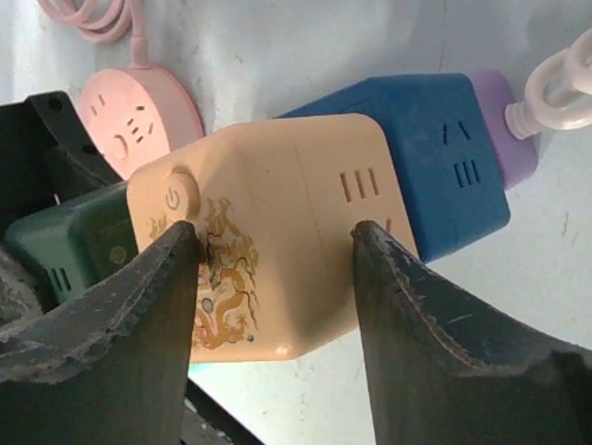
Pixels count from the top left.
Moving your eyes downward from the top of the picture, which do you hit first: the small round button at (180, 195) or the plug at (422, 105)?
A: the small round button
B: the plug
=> B: the plug
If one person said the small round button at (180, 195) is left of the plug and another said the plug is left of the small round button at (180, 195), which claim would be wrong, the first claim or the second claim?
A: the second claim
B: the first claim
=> A: the second claim
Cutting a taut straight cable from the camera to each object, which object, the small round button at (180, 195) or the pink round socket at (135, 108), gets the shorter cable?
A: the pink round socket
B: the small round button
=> B: the small round button
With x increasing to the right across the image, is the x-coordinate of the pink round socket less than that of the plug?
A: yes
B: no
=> A: yes
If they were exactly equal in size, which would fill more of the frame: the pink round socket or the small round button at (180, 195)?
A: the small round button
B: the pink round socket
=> A: the small round button
